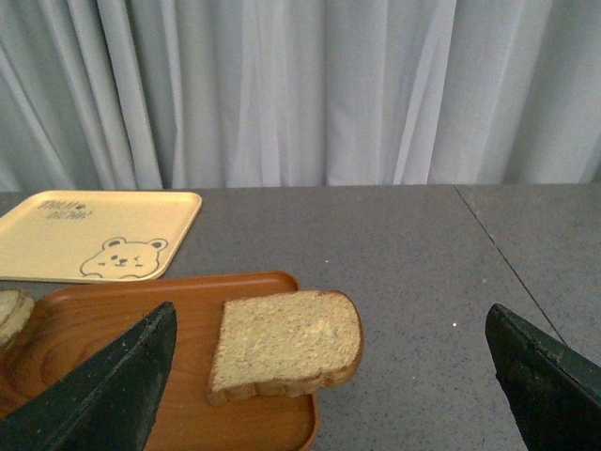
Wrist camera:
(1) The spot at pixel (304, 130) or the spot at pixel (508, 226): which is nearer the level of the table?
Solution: spot at pixel (508, 226)
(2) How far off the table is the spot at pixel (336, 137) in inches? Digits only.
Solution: 3.9
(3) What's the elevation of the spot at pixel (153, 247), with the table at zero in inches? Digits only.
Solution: 0.0
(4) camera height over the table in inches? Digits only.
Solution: 12.6
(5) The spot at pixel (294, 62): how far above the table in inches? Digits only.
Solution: 8.4
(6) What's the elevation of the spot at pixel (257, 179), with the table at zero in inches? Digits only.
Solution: 0.6
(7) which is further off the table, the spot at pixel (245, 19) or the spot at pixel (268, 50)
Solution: spot at pixel (245, 19)
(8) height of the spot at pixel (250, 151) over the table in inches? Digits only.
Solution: 2.9
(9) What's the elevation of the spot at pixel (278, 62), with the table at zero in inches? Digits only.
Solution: 8.5
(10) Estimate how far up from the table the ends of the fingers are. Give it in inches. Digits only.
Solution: 9.6
